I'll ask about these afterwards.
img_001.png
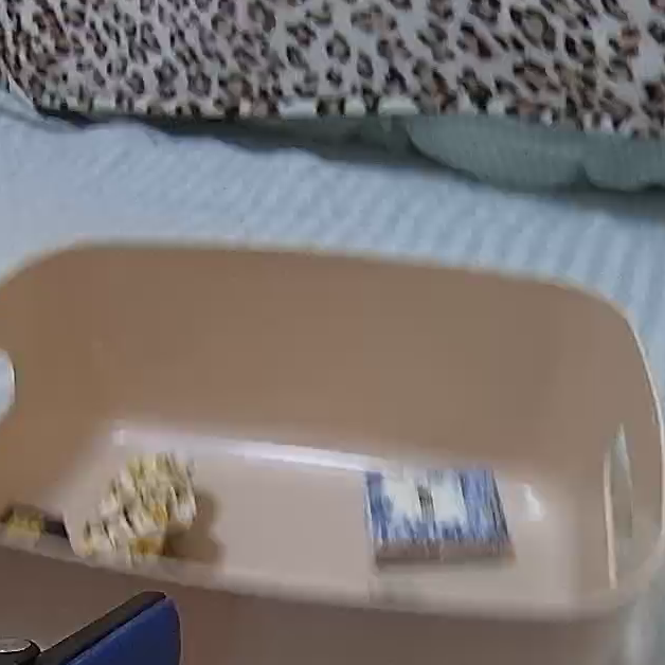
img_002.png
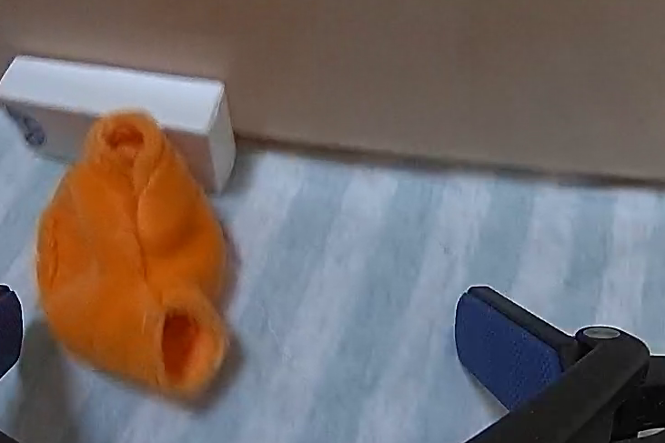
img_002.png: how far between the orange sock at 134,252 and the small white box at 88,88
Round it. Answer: About 2 inches apart.
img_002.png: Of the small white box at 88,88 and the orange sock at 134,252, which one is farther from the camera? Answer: Looks like the small white box.
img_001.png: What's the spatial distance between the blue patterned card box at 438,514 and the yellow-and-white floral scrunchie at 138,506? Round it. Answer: Around 5 inches, point to point.
